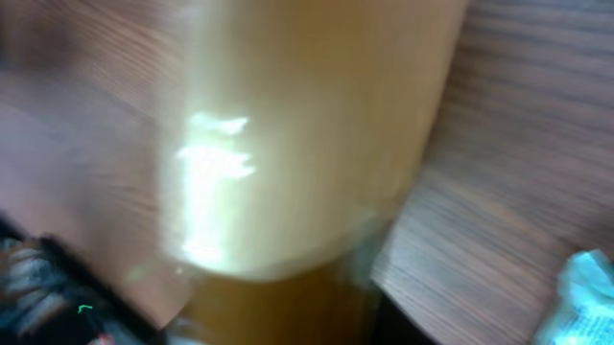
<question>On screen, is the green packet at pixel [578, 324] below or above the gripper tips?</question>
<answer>In the image, the green packet at pixel [578, 324] is below the gripper tips.</answer>
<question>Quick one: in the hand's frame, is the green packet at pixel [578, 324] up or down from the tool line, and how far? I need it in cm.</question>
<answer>You'd move 5 cm down.</answer>
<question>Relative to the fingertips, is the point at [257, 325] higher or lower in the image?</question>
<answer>In the image, the point at [257, 325] appears lower than the fingertips.</answer>
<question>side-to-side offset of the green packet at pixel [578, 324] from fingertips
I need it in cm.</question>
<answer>About 12 cm to the right.</answer>
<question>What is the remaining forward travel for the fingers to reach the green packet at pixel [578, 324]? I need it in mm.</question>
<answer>The green packet at pixel [578, 324]: 26 mm.</answer>
